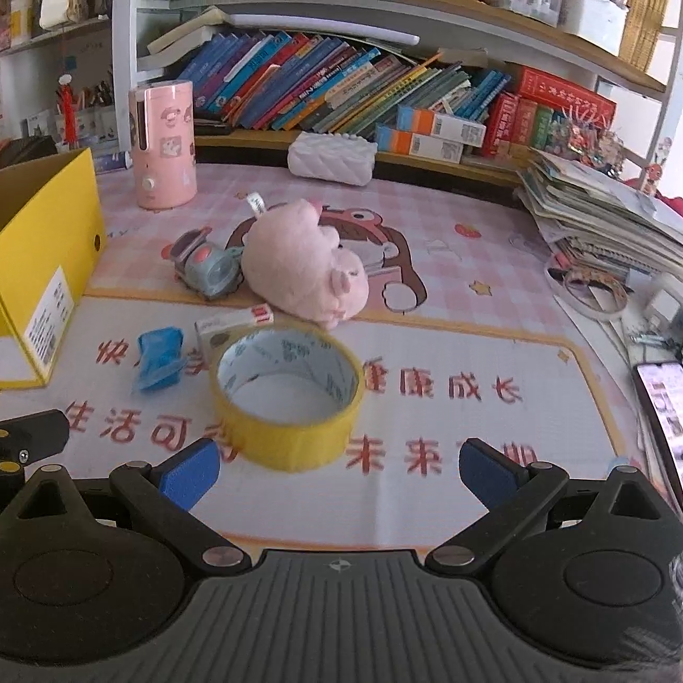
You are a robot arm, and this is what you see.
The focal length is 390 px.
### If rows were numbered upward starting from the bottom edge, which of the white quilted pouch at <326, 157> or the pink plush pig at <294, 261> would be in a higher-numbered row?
the white quilted pouch

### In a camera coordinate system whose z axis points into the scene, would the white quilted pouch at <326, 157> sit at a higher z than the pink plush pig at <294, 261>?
yes

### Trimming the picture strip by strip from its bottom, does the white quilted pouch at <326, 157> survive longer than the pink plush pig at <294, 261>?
yes

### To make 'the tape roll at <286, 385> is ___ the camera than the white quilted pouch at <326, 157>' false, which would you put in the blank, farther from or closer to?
farther from

